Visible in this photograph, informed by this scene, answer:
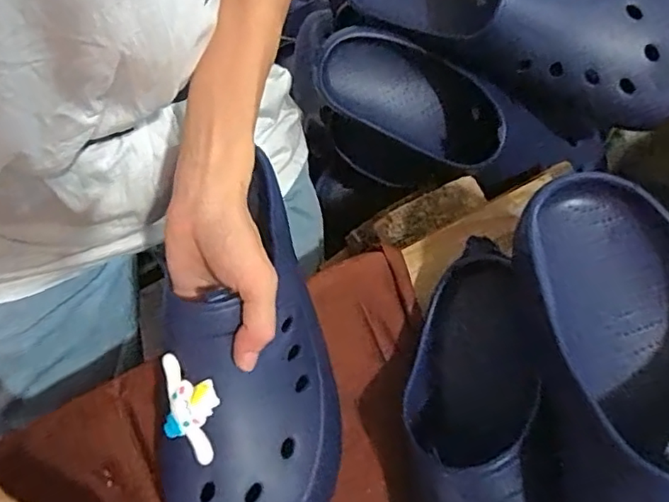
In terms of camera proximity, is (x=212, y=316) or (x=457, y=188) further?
(x=457, y=188)

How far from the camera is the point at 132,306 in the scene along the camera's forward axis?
23.41 inches

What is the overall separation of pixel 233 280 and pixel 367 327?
0.514 ft

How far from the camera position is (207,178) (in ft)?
1.126

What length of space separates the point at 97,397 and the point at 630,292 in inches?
14.24

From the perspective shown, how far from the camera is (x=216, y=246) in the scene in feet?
1.090

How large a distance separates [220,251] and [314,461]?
14.4cm

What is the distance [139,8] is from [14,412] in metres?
0.424

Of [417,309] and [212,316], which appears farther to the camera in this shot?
[417,309]

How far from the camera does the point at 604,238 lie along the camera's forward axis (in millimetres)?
364

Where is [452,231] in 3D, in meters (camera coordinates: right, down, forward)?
(0.094, -0.019, 0.481)

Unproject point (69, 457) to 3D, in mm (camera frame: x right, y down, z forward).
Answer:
(-192, 145, 412)

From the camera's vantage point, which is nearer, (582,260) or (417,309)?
(582,260)

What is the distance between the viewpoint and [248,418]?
36.4cm

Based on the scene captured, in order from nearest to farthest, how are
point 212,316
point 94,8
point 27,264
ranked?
point 94,8, point 212,316, point 27,264

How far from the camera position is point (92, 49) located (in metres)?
0.268

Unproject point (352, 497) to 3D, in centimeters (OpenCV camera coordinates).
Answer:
(0.9, 17.3, 44.3)

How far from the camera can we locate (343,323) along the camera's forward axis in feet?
1.519

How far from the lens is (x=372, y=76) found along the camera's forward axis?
0.541 metres

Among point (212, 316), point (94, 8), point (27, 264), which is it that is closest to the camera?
point (94, 8)

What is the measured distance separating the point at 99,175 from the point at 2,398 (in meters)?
0.241

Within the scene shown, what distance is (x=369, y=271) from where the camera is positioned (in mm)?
466

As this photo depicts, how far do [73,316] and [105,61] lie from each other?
0.320 meters
